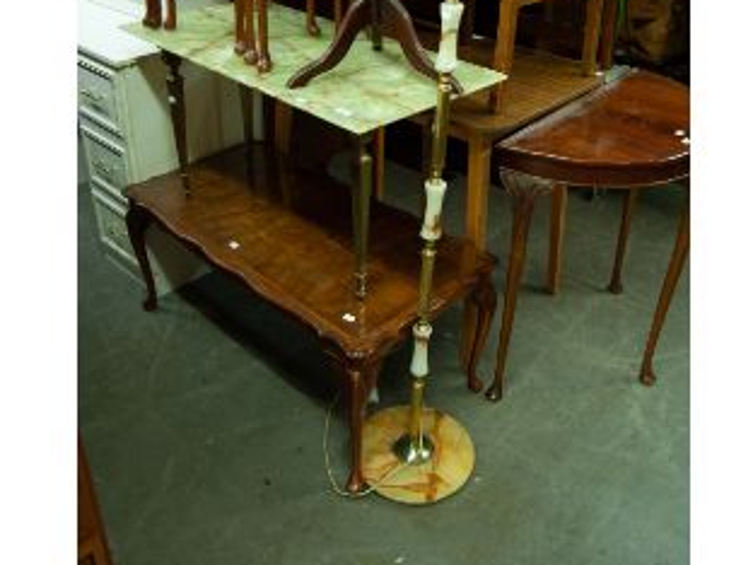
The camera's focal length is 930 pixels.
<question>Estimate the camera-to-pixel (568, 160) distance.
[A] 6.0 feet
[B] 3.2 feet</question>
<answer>[A] 6.0 feet</answer>
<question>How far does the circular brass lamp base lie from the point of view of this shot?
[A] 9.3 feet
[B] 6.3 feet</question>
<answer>[B] 6.3 feet</answer>
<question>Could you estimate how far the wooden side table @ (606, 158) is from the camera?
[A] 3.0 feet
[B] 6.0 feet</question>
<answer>[B] 6.0 feet</answer>
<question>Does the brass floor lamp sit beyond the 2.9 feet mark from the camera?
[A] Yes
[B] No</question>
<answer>[A] Yes</answer>
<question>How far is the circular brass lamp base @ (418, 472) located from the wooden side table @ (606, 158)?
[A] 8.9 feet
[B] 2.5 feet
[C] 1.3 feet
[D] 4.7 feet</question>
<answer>[B] 2.5 feet</answer>
